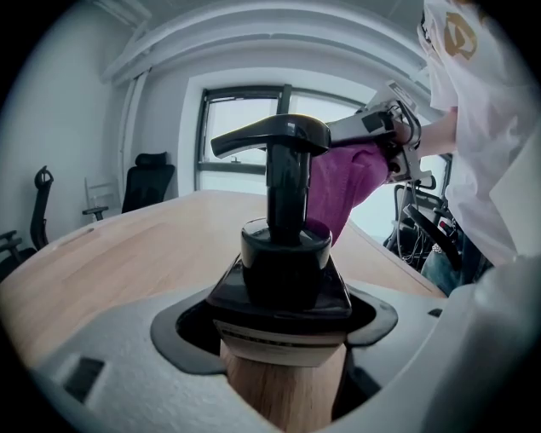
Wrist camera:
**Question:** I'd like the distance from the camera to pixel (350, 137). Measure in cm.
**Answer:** Approx. 11.1 cm.

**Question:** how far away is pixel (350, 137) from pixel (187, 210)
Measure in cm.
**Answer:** Approx. 40.8 cm.

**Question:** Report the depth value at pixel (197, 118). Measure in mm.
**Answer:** Approx. 1064 mm.

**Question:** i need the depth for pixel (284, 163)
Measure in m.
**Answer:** Approx. 0.068 m.

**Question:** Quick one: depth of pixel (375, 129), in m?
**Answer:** Approx. 0.101 m.

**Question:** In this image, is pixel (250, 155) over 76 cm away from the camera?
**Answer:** Yes.

